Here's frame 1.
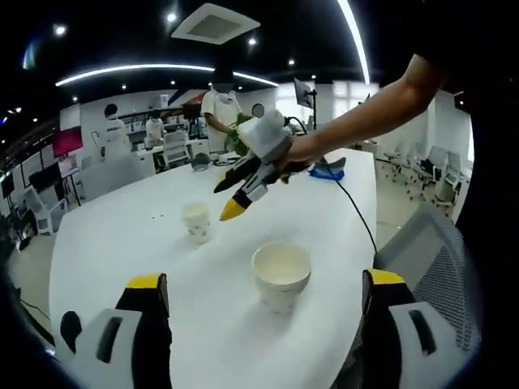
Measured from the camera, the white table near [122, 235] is 1.3 feet away.
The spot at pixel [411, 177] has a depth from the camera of 9.8 feet.
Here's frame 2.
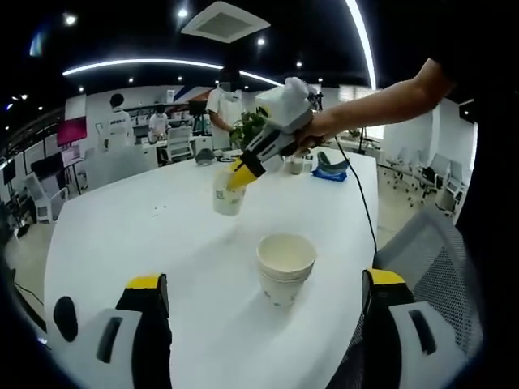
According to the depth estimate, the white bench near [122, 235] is 1.1 feet from the camera.
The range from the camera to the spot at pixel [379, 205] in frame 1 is 7.2 feet.
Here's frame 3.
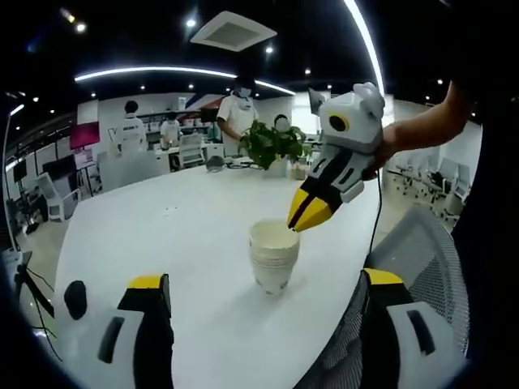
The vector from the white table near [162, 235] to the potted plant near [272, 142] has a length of 2.1 feet.
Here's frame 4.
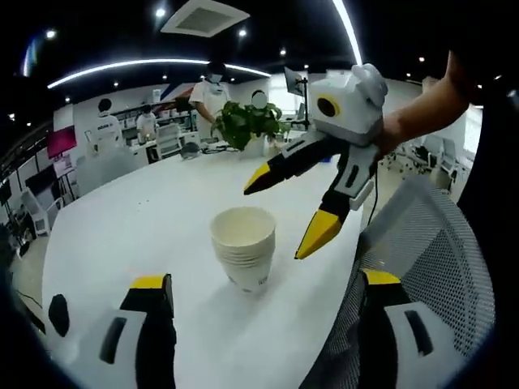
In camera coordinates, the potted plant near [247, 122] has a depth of 2.5 feet.
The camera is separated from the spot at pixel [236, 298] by 0.7 feet.
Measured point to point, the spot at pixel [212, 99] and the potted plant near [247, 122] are 3.1 feet apart.
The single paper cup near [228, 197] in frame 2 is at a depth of 1.0 feet.
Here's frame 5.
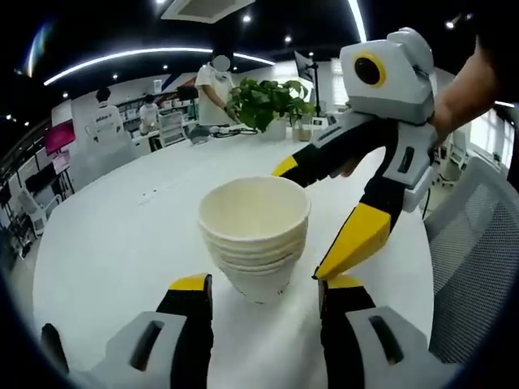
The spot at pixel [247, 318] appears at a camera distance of 0.5 feet.
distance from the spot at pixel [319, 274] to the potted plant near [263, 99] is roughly 2.2 feet
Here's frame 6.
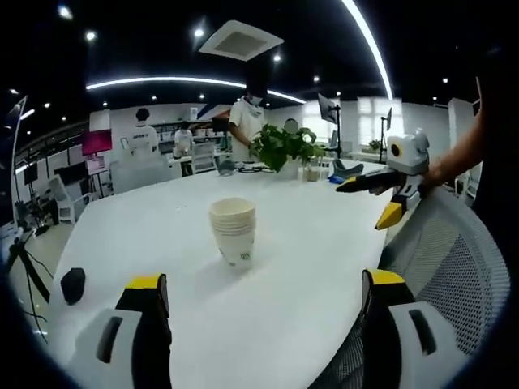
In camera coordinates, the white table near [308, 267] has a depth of 0.9 feet.
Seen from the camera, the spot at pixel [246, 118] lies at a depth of 5.3 feet.
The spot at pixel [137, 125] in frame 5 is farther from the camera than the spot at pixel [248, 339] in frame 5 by 12.1 feet.
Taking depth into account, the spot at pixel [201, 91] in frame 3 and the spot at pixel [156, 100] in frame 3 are 5.9 feet apart.
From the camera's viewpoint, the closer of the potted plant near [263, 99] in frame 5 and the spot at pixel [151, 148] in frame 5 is the potted plant near [263, 99] in frame 5.
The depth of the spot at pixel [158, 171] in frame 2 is 3.0 feet.
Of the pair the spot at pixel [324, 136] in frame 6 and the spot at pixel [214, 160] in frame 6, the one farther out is the spot at pixel [324, 136] in frame 6.
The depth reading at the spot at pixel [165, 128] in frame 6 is 14.9 feet.
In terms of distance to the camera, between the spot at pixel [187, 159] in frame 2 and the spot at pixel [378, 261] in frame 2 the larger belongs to the spot at pixel [187, 159] in frame 2.
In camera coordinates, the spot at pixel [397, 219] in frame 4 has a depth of 0.8 feet.
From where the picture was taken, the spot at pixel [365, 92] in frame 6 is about 13.6 feet away.
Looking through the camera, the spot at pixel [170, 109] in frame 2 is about 15.2 feet away.
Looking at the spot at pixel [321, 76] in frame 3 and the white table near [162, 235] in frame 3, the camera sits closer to the white table near [162, 235] in frame 3.
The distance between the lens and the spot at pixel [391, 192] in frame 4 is 7.1 feet.
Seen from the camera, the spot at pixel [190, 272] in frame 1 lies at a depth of 1.0 feet.
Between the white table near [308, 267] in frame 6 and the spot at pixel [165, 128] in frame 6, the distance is 19.0 feet.
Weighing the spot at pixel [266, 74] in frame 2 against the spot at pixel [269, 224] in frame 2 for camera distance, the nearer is the spot at pixel [269, 224] in frame 2.
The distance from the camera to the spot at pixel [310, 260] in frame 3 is 1.1 feet.
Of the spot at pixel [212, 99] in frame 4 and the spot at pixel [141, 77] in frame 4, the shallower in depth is the spot at pixel [212, 99] in frame 4.
